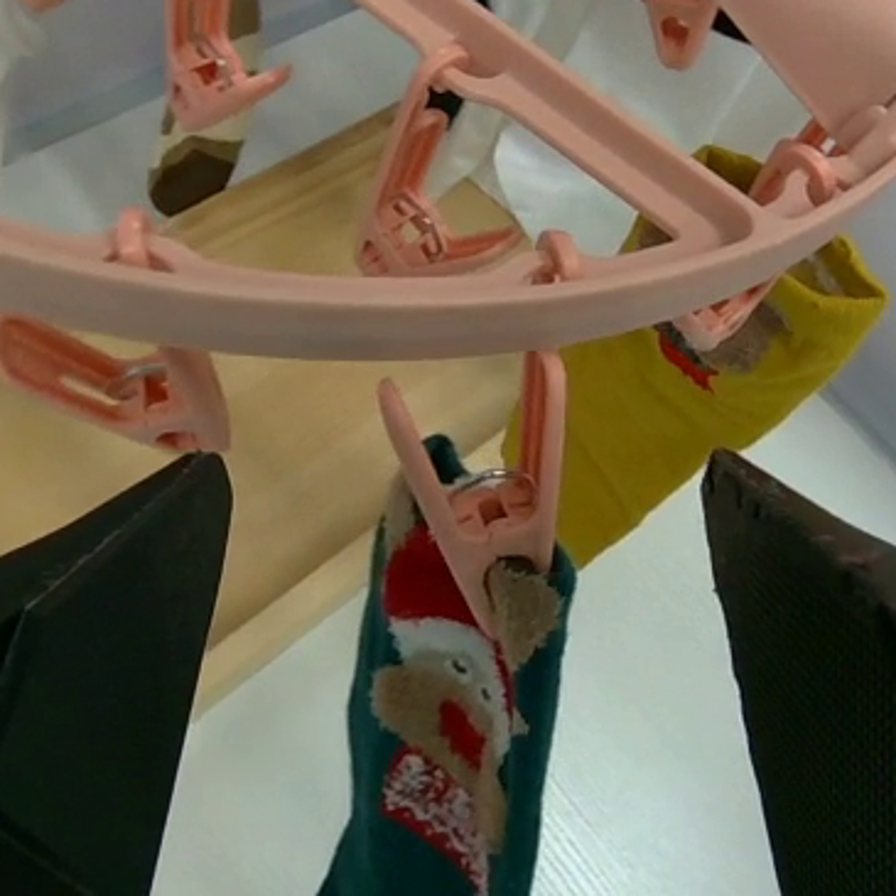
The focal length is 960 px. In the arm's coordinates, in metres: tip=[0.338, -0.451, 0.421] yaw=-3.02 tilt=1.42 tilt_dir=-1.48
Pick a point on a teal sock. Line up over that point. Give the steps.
Teal sock: at (440, 835)
Going straight down, the gripper lands at: (432, 523)
Gap right in the image ≈ 0.015 m
Gap up in the image ≈ -0.043 m
Image right, in the arm's axes = (cos(yaw), sin(yaw)) = (cos(-3.02), sin(-3.02)) = (-0.993, -0.121)
Image up, in the arm's axes = (-sin(yaw), cos(yaw)) = (0.121, -0.993)
Move = gap right × image right + gap up × image up = 0.015 × (-0.993, -0.121) + (-0.043) × (0.121, -0.993) = (-0.020, 0.041) m
Goal = tip + move = (0.338, -0.451) + (-0.020, 0.041) = (0.318, -0.410) m
Distance to move = √((-0.020)² + 0.041²) = 0.046 m
Lined up already (within 0.02 m)? 0.046 ≥ 0.02, so no
